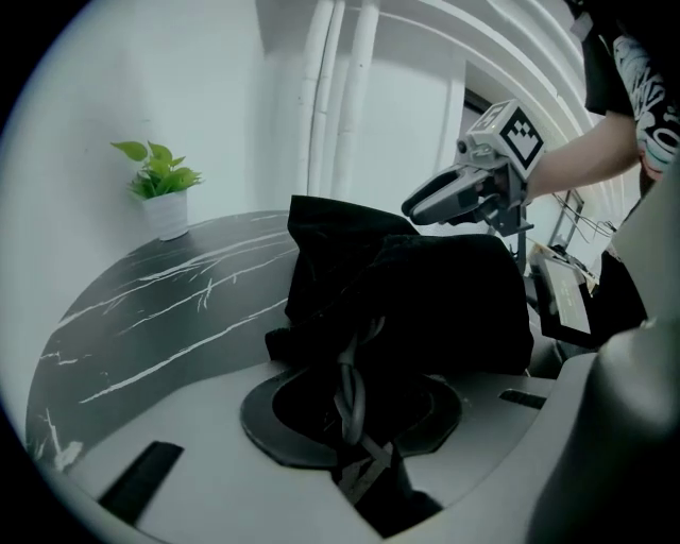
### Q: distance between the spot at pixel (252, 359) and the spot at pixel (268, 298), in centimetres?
Around 7.0 centimetres, point to point.

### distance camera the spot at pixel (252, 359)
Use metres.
Close to 0.102 metres.

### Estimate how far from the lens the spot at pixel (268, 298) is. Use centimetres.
Roughly 16.0 centimetres from the viewpoint.

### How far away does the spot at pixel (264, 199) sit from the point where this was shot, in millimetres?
783 millimetres.

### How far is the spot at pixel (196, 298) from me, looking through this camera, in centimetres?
14.0 centimetres or so.

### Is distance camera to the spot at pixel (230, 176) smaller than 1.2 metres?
Yes.

